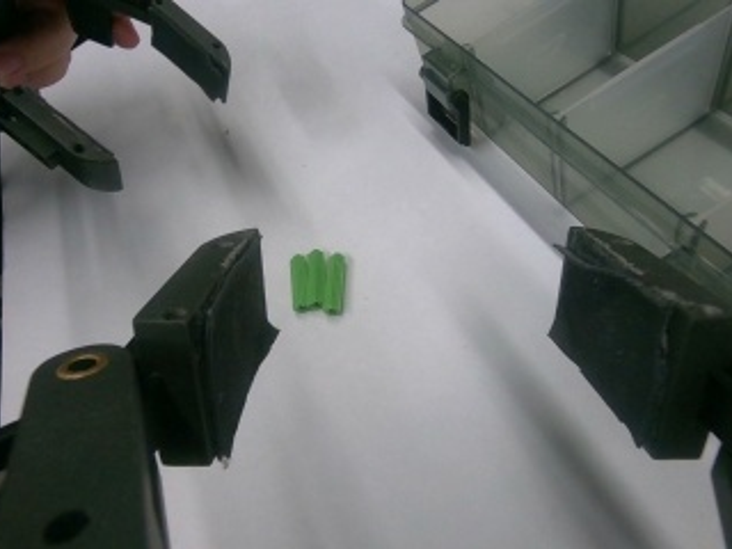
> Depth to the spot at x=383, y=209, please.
20.2 centimeters
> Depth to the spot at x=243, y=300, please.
8.9 centimeters
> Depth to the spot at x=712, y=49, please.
14.6 centimeters
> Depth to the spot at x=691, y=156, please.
16.4 centimeters
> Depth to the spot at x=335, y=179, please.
22.2 centimeters
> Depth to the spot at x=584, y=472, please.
12.8 centimeters
